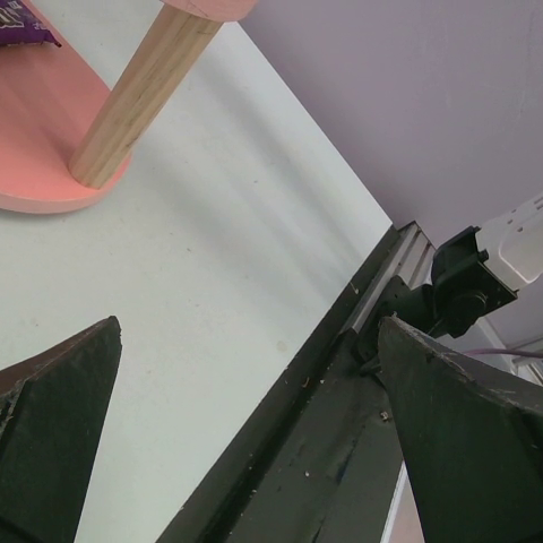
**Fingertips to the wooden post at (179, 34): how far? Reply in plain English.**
The Euclidean distance from the gripper fingertips to the wooden post at (179, 34) is 16.7 cm.

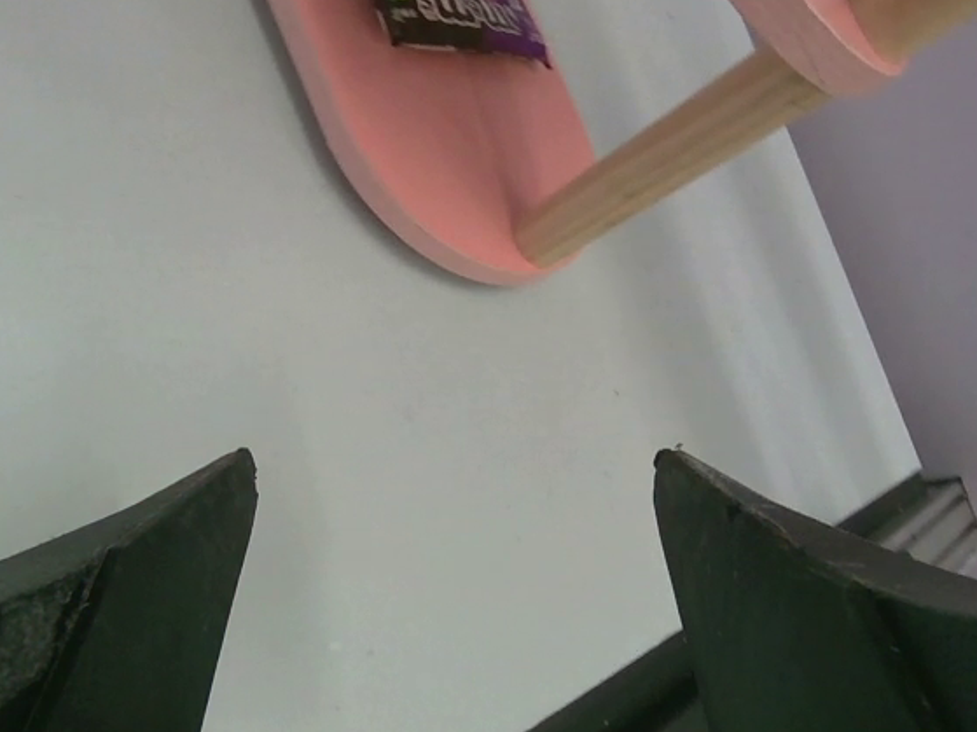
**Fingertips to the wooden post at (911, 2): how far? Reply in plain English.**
The Euclidean distance from the gripper fingertips to the wooden post at (911, 2) is 20.8 cm.

